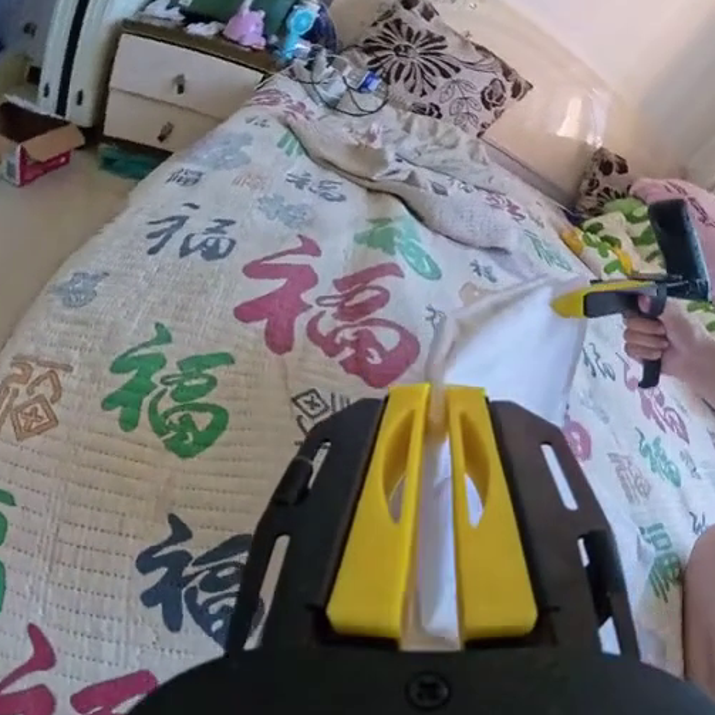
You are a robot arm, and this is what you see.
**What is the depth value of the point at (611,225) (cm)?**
115.9 cm

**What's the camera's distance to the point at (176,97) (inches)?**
39.2 in

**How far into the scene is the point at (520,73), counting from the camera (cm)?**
129.5 cm

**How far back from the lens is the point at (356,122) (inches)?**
33.5 in

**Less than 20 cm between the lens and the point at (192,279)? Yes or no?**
no

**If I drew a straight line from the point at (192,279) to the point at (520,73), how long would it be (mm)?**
1631 mm

